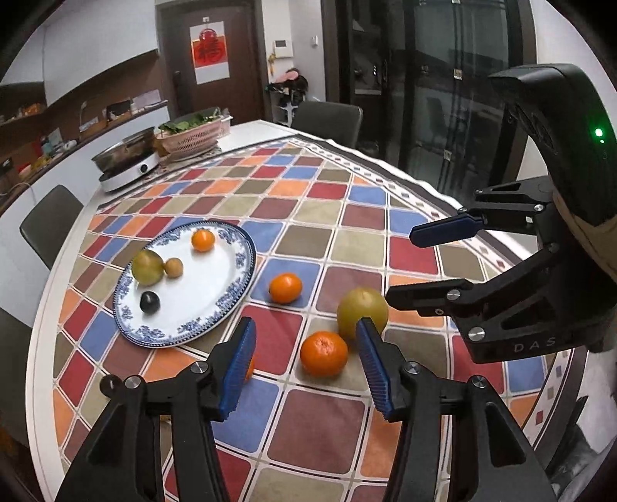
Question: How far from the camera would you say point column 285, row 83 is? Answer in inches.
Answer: 65.8in

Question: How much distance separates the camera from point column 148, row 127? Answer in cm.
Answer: 130.7cm

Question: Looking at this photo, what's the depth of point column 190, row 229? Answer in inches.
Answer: 13.7in

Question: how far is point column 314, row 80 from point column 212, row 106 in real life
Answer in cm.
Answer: 101.0cm

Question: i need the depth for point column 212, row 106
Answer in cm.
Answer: 182.6cm

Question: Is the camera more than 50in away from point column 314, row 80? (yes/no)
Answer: yes

